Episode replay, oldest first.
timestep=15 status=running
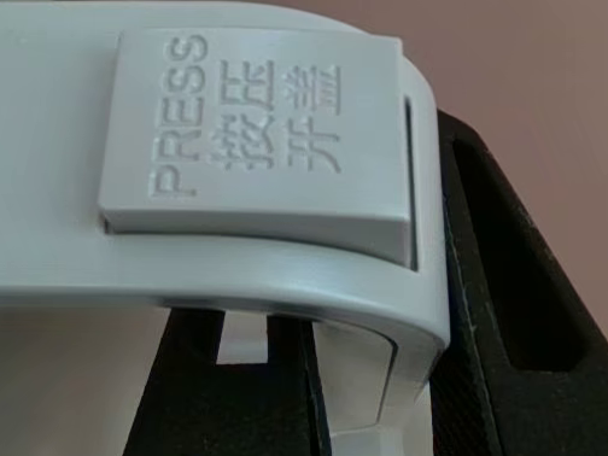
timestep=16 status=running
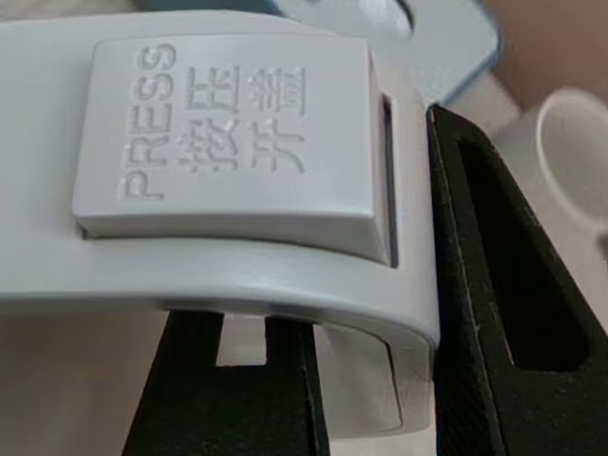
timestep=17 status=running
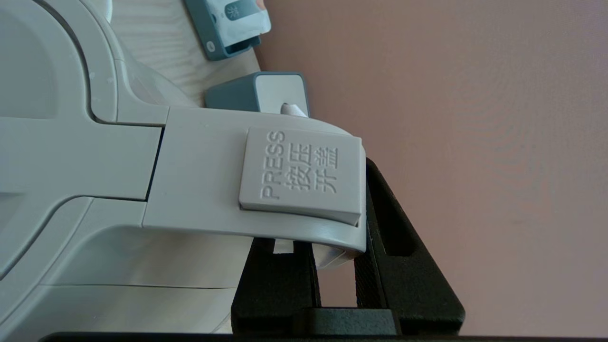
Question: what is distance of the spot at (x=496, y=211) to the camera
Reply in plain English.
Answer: 47.1 centimeters.

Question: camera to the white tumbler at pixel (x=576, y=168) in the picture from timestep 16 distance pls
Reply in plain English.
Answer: 42.5 centimeters from the camera.

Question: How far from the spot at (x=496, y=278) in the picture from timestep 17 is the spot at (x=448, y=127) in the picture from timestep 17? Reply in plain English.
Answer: I get 30.2 centimeters.

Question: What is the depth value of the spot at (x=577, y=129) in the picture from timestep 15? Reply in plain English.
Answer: 38.5 centimeters, roughly.

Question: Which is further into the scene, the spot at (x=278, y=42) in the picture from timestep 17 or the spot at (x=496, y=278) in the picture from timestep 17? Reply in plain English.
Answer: Looks like the spot at (x=496, y=278) in the picture from timestep 17.

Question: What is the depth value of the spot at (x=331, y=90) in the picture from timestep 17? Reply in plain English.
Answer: The depth is 47.6 centimeters.

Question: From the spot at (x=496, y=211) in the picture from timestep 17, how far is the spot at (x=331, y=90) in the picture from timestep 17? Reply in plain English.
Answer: About 31.6 centimeters, straight-line.

